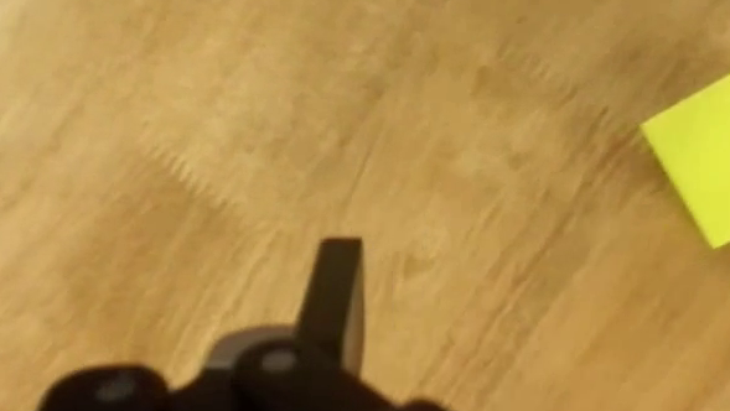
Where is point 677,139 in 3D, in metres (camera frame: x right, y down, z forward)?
(0.074, -0.016, 0.209)

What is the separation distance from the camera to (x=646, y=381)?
0.784 feet

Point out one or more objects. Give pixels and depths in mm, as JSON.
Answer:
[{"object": "yellow block", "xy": [729, 159], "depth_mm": 206}]

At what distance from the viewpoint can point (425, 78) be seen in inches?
9.81

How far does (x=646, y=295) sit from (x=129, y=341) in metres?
0.146

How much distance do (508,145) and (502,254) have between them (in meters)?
0.030

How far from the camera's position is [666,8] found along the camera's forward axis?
235 millimetres

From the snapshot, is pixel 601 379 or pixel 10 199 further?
pixel 10 199

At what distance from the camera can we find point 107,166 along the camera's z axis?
0.269 m

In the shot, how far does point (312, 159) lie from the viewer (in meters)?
0.256

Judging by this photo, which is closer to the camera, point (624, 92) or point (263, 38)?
point (624, 92)

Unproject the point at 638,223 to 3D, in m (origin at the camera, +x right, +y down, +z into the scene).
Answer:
(0.073, 0.005, 0.238)

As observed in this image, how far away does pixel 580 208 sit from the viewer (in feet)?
0.792

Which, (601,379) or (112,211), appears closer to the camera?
(601,379)

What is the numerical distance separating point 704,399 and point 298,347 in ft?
0.511

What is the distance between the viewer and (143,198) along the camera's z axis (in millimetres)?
267

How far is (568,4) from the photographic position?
0.789 feet

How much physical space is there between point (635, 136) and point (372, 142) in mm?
72
